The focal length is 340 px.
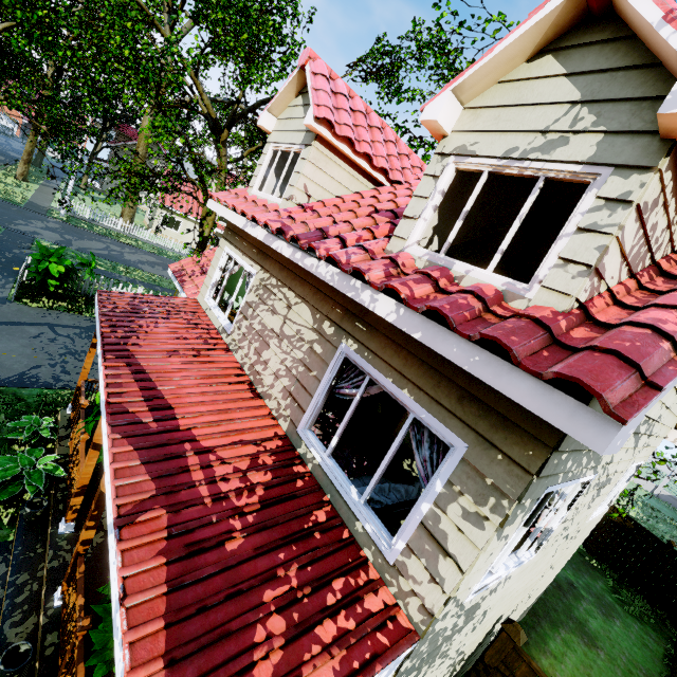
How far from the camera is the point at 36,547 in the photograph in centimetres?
546

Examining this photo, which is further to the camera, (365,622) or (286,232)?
(286,232)

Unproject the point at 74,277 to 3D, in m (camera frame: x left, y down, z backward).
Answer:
(11.21, -2.58, -14.38)

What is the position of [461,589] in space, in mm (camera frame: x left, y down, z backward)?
(-1034, 2108, -2840)

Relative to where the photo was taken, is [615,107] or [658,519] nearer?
[615,107]

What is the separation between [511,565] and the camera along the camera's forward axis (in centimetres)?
391

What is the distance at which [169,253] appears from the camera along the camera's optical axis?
31.5m

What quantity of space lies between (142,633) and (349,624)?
1.56 metres

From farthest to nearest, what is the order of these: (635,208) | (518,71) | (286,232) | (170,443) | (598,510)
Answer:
(598,510)
(286,232)
(170,443)
(518,71)
(635,208)

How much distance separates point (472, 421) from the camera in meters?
2.93

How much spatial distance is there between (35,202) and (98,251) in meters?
9.47

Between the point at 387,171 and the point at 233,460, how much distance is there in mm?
5877

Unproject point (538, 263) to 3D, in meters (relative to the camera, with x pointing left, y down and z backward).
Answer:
(-4.73, -1.76, -7.99)

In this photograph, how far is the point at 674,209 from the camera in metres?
2.85

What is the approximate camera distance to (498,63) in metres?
3.29

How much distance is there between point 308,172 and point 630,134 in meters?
4.74

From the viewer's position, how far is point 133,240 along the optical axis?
96.6 ft

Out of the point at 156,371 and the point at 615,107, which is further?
the point at 156,371

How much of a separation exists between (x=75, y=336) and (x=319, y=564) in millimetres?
12542

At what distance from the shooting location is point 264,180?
7.71 metres

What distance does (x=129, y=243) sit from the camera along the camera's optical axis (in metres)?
27.9

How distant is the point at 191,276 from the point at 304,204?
6867 mm

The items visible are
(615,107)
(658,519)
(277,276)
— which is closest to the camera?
(615,107)
